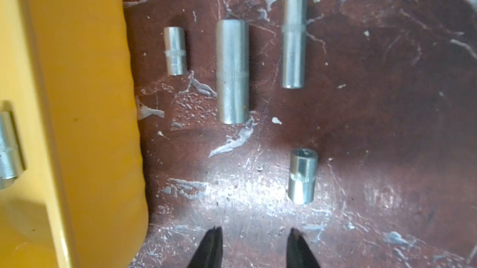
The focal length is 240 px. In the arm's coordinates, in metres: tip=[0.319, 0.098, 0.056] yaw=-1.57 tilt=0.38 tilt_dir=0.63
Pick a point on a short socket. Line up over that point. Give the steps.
Short socket: pixel (302, 156)
Spot straight below the gripper: (271, 186)
Error right in the picture ~ 0.017 m
Error up in the picture ~ 0.023 m
Picture right, in the arm's axes = (cos(yaw), sin(yaw)) = (cos(-1.57), sin(-1.57)) = (0.001, -1.000)
Picture up, in the arm's axes = (-sin(yaw), cos(yaw)) = (1.000, 0.001)
Move = error right * picture right + error up * picture up = 0.017 * (0.001, -1.000) + 0.023 * (1.000, 0.001) = (0.023, -0.017) m
Target = tip + move = (0.319, 0.098) + (0.023, -0.017) = (0.342, 0.081) m
Length of the move = sqrt(0.023**2 + (-0.017)**2) = 0.029 m
Lined up before the move (within 0.02 m)? 0.029 >= 0.02, so no
